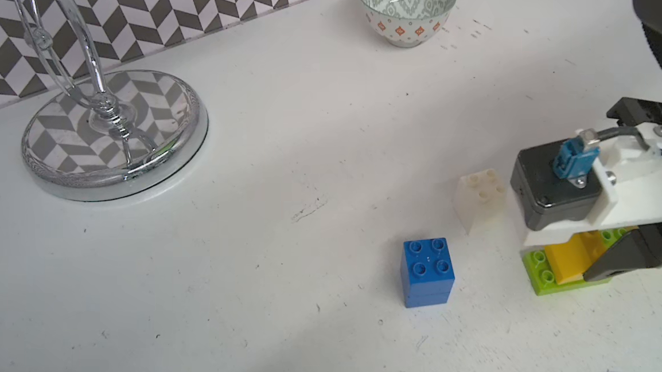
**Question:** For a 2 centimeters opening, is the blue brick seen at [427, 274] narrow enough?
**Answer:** nope

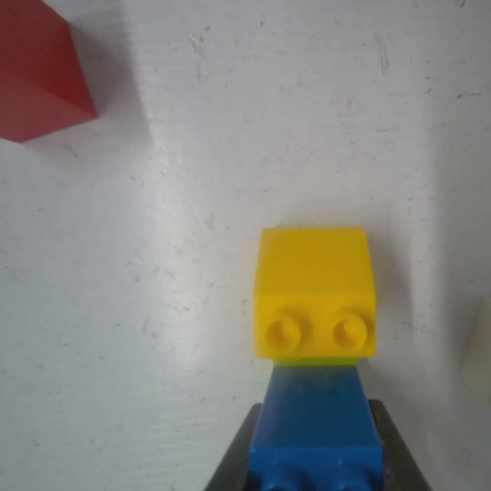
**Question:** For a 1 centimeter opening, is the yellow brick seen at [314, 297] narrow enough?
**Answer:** nope

